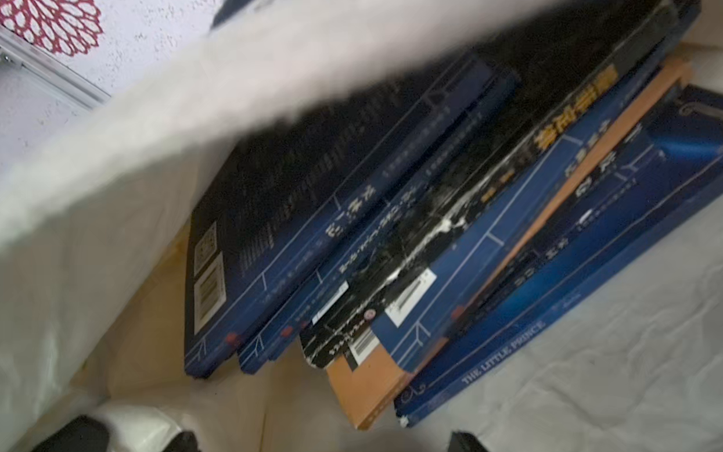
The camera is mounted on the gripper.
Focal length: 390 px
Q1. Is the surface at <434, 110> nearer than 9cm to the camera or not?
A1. No

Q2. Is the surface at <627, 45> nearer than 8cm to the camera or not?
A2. No

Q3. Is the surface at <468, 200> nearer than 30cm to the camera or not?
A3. Yes

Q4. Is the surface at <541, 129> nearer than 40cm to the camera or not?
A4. Yes

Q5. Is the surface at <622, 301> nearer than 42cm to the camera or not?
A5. Yes

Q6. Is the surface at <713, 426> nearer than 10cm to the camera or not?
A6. No

